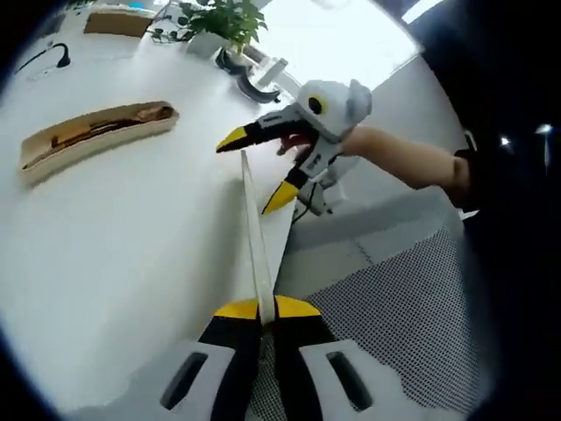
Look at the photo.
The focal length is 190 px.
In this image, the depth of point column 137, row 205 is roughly 144 millimeters.
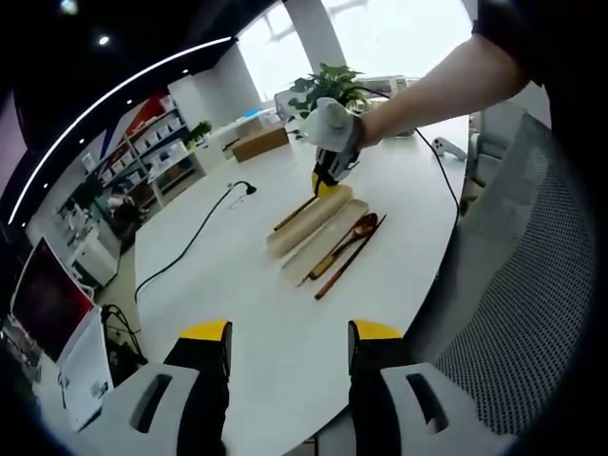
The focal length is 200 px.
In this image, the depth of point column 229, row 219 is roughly 588 millimeters.
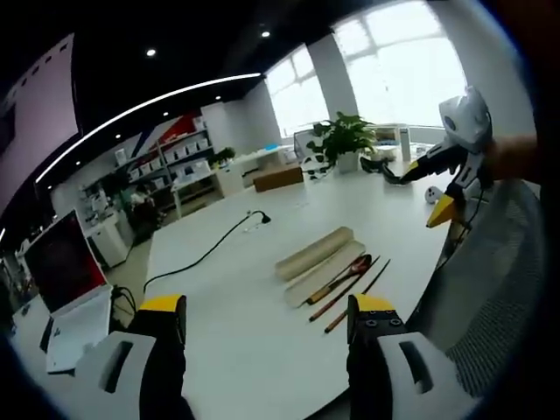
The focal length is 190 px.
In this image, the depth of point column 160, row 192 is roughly 4607 millimeters.
